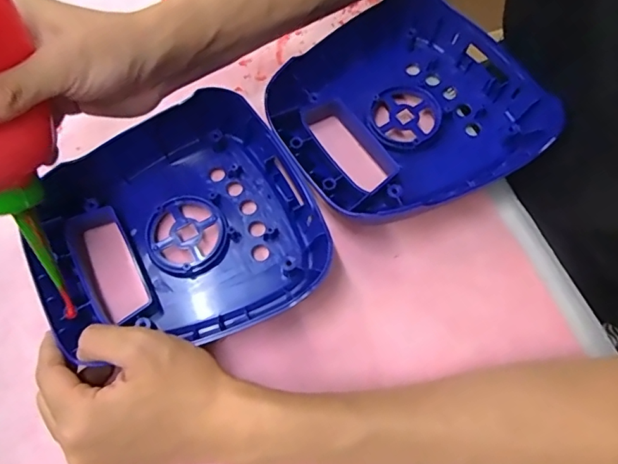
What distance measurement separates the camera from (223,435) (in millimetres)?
253

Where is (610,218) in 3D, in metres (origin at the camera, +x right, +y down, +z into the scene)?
(0.183, -0.008, 0.310)

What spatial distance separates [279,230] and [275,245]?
0.037 ft

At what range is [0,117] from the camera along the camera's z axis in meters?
0.238

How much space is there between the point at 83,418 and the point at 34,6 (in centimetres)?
22.1

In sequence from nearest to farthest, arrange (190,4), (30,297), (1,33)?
1. (1,33)
2. (190,4)
3. (30,297)

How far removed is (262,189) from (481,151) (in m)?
0.164

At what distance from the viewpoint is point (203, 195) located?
35.6 cm

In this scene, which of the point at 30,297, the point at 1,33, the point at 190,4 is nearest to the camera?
the point at 1,33

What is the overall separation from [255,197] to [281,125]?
0.055 meters

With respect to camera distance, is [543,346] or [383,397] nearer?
[383,397]

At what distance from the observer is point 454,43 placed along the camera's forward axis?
40.3 centimetres

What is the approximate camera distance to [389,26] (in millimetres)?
393

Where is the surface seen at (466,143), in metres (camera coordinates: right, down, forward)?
(0.118, -0.066, 0.378)

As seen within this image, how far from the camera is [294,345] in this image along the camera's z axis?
1.036 feet

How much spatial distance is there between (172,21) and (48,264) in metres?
0.164

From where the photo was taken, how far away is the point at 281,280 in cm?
33.2

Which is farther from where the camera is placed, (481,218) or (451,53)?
(451,53)

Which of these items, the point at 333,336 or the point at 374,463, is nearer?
the point at 374,463

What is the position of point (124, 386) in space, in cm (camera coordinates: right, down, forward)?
(-9.5, 8.0, 25.1)

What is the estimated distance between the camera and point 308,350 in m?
0.314

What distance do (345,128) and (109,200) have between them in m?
0.183

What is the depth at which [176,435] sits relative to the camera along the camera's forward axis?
25.1 cm
